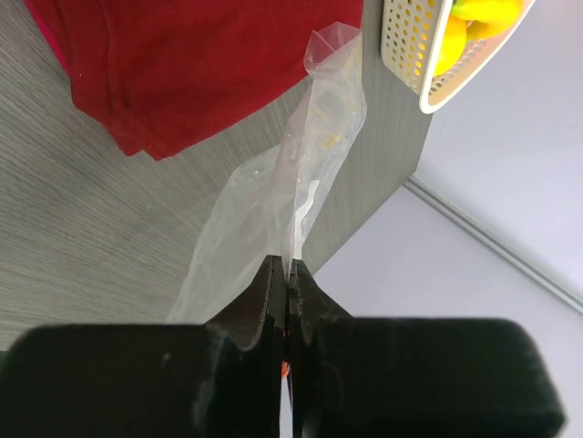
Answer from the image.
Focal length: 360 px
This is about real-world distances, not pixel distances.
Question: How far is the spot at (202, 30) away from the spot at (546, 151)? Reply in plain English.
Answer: About 64.0 cm apart.

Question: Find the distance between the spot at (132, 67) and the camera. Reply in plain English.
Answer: I'd say 20.2 cm.

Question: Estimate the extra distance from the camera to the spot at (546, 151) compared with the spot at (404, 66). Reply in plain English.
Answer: About 22.1 cm further away.

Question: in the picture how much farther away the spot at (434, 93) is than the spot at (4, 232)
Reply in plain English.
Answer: 21.7 cm.

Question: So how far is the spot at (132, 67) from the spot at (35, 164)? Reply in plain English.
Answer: Straight line: 9.1 cm.

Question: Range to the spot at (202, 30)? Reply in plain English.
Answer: 21.1 cm from the camera.

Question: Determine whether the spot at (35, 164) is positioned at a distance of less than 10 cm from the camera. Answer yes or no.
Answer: No.

